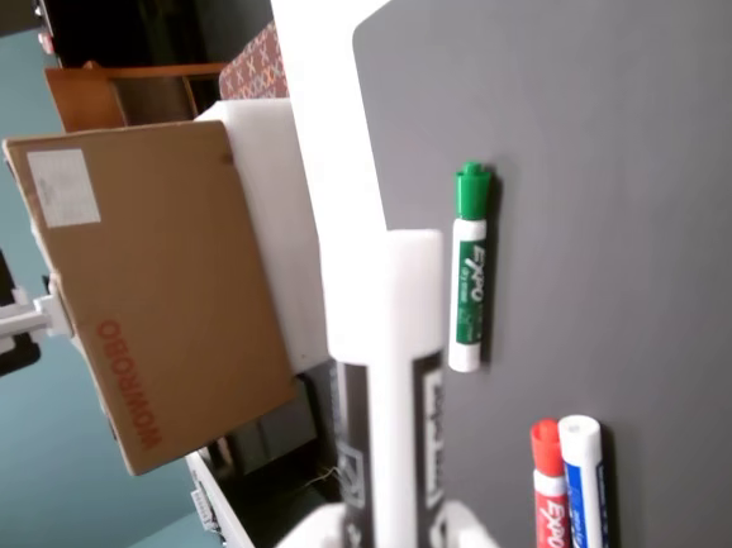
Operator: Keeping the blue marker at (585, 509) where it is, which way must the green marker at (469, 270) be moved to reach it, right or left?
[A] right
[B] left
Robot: [A]
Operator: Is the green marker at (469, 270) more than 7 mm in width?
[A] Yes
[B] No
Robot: [A]
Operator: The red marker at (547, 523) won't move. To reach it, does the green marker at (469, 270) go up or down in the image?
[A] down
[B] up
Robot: [A]
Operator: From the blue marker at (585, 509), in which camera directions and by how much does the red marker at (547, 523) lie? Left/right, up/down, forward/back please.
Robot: 11 mm left, 19 mm down, 24 mm forward
